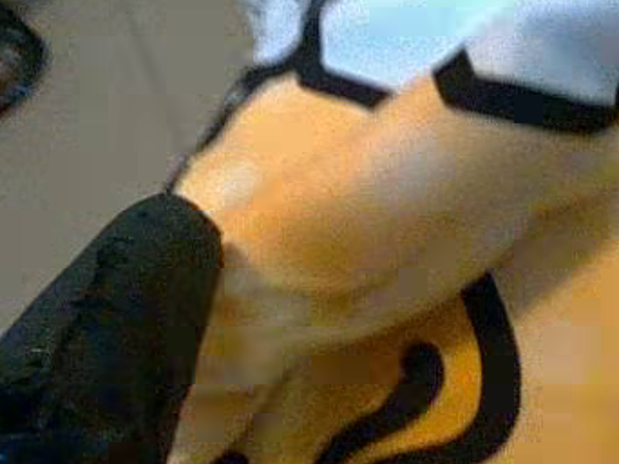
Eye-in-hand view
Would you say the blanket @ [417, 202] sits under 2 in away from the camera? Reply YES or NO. NO
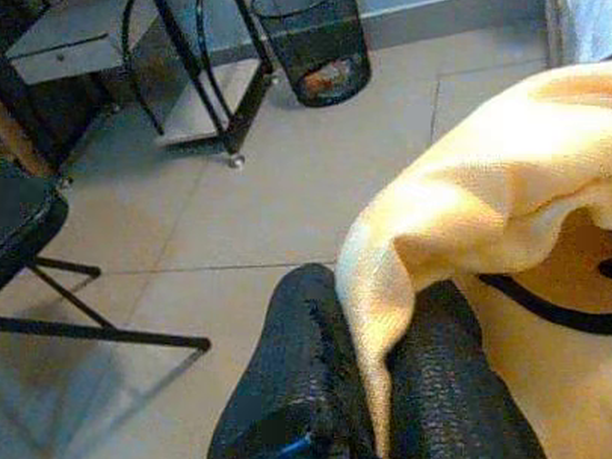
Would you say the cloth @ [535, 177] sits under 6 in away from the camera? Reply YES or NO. YES
